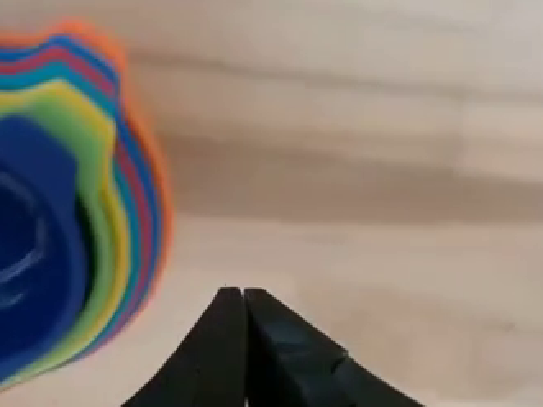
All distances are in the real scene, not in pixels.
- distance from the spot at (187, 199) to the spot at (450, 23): 0.100m
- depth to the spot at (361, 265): 0.198m
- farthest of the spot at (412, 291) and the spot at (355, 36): The spot at (412, 291)
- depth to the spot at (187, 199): 0.180m
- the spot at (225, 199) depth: 0.182m
